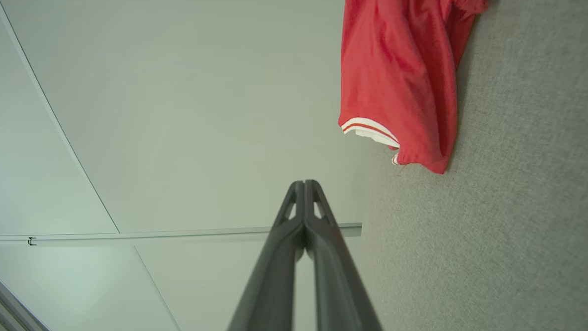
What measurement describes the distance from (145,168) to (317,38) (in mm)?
618

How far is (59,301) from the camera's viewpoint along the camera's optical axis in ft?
3.25

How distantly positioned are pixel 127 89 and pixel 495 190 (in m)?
0.77

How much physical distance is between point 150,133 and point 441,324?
75.6 centimetres

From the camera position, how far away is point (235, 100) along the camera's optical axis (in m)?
0.66

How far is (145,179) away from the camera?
0.76 metres

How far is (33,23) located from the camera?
54.4cm

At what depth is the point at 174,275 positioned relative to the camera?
37.08 inches

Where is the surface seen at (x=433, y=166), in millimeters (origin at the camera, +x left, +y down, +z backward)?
(-110, 1, -191)

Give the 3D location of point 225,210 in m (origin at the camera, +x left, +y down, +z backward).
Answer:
(0.229, 0.152, -0.823)

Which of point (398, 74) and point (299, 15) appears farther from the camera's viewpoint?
point (299, 15)

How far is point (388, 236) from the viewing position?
296 mm

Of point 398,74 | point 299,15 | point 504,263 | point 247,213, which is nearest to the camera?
point 504,263

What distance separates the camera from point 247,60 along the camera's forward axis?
0.62 m

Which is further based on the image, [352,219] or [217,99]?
[352,219]

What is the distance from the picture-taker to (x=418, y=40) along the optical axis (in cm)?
16.9

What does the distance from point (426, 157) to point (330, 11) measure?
53.1cm

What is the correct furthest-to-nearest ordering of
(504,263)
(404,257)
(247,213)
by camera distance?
(247,213)
(404,257)
(504,263)

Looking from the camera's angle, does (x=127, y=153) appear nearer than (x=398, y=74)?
No

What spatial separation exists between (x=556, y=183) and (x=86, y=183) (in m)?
1.00

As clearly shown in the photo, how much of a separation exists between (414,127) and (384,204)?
0.15 m

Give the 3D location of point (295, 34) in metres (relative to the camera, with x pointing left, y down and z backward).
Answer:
(-0.005, -0.318, -0.594)

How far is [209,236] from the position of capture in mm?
861
